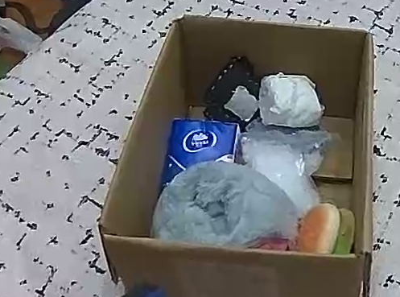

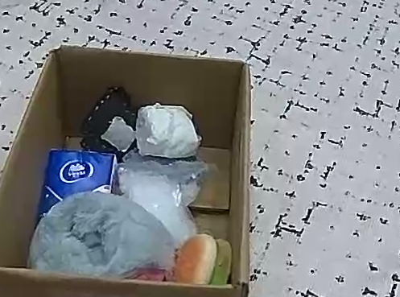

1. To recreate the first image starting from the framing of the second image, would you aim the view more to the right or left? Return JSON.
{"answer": "left"}
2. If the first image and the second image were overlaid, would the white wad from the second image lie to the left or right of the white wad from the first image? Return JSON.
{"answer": "left"}
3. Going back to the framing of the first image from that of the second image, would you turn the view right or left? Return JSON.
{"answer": "left"}
